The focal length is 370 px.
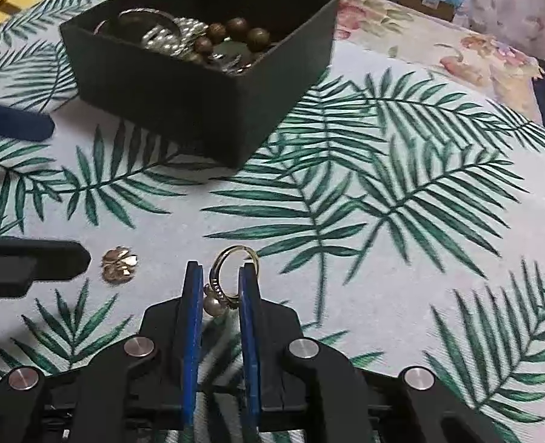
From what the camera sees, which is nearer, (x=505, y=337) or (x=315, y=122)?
(x=505, y=337)

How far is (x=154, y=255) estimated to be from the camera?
0.509ft

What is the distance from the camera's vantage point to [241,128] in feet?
0.54

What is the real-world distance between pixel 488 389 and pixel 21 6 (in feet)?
2.69

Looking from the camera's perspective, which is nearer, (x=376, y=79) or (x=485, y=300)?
(x=485, y=300)

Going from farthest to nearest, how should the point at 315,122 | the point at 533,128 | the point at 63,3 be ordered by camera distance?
1. the point at 63,3
2. the point at 533,128
3. the point at 315,122

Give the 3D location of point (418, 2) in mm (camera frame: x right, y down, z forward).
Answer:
(742, -1013, 1472)

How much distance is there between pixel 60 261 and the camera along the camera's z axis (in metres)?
0.11

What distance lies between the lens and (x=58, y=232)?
156 mm

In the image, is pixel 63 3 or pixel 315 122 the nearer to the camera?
pixel 315 122

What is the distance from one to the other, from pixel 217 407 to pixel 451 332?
10.0cm

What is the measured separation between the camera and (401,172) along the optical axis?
19.7 centimetres

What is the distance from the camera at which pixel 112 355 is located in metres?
0.07

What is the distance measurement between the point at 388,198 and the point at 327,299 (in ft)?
0.22

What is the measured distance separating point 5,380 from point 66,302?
0.271 ft

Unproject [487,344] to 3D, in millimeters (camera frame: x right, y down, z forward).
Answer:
(97, 56, 141)

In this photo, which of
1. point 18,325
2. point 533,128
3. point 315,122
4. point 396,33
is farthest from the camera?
point 396,33

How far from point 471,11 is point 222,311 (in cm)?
209.7

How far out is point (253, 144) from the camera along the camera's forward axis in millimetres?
187

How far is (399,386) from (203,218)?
119 mm

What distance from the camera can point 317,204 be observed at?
179 millimetres

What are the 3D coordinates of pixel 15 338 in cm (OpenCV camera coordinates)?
(-10.4, 5.2, 12.3)

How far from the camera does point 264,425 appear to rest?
0.239 ft
